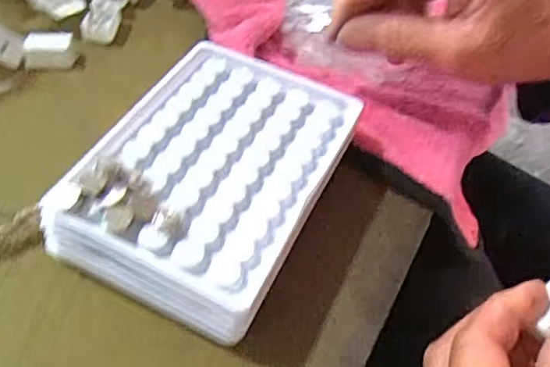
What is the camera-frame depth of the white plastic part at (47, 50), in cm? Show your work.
Edge pixels: (22, 50), (77, 50)
Real span across the line of sight ≈ 3.1 cm
Apparent span = 77 - 22 = 55 px
Focal length ≈ 550 px
Depth = focal length × real span / apparent span = 550 × 3.1 / 55 = 31.0 cm
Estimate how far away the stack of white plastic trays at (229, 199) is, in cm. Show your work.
Edge pixels: (257, 59), (128, 296)
Real span across the line of sight ≈ 12.5 cm
Apparent span = √((257 - 128)² + (296 - 59)²) = 270 px
Depth = focal length × real span / apparent span = 550 × 12.5 / 270 = 25.5 cm
